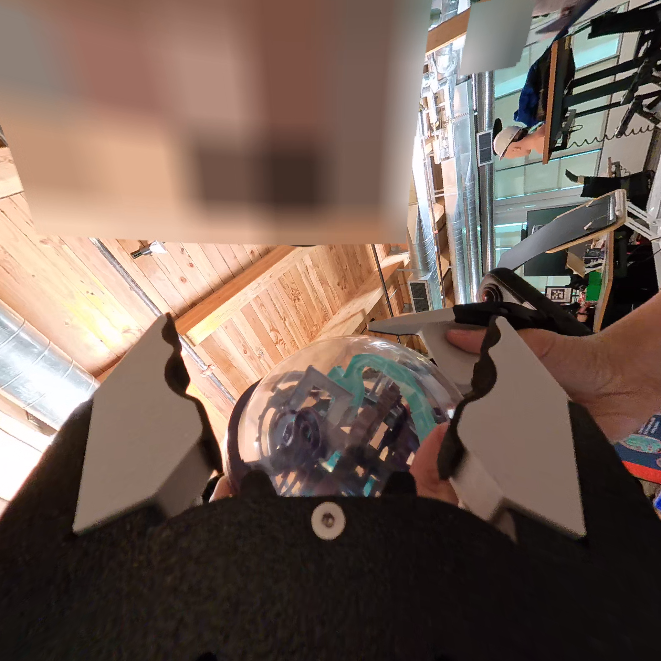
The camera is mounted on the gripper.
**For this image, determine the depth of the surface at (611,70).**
roughly 2.42 meters

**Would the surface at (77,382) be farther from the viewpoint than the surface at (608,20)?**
no

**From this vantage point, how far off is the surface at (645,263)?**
roughly 2.74 meters

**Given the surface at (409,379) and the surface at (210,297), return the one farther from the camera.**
the surface at (210,297)

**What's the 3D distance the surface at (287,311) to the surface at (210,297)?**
roughly 0.97 meters

